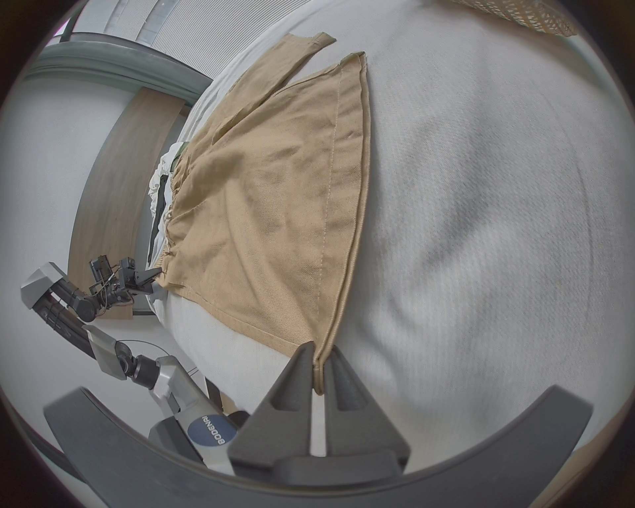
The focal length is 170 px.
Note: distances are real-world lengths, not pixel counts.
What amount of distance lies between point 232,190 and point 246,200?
3.5 cm

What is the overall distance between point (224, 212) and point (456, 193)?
0.196m

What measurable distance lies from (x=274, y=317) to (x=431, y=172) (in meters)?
0.120

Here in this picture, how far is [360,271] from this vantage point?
85mm

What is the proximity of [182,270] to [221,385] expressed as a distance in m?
0.190

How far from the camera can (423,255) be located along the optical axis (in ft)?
0.226

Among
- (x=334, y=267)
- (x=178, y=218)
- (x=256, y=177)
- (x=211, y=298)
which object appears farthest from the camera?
(x=178, y=218)

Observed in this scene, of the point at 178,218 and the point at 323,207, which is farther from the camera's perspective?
the point at 178,218

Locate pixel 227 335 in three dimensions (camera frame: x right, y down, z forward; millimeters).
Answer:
(-96, 87, 161)

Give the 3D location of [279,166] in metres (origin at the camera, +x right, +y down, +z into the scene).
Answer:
(-0.028, -0.067, 0.120)

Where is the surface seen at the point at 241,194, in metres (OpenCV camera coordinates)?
(-0.069, -0.055, 0.144)

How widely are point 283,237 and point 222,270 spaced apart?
3.71 inches

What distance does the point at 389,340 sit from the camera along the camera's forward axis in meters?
0.074

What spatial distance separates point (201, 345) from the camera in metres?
0.207

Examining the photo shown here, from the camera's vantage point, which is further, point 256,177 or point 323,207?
point 256,177

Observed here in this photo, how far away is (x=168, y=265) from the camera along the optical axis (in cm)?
30.3

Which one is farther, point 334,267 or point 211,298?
point 211,298

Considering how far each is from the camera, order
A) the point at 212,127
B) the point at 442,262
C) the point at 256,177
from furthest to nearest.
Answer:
the point at 212,127, the point at 256,177, the point at 442,262

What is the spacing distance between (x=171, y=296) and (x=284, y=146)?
0.429 metres

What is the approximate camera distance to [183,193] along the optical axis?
0.236 m

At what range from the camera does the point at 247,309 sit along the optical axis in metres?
0.126

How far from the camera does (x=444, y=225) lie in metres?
0.064

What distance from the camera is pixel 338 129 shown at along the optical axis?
9.0 cm
